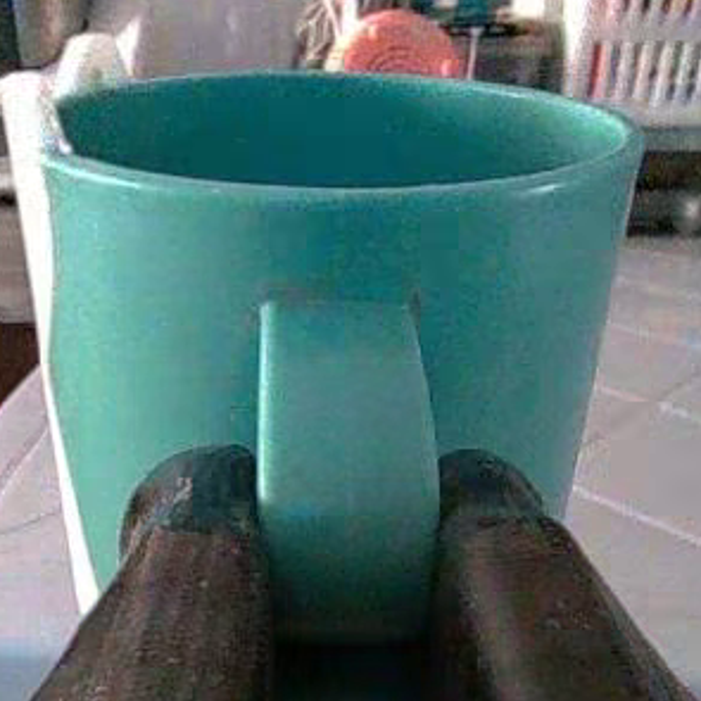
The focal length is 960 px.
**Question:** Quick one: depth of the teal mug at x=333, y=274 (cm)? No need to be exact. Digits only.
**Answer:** 9

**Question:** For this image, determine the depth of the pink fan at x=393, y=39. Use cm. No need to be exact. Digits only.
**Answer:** 85

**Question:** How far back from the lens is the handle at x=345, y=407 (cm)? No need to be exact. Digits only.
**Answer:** 8

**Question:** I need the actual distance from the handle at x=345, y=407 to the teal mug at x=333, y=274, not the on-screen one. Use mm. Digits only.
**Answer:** 18

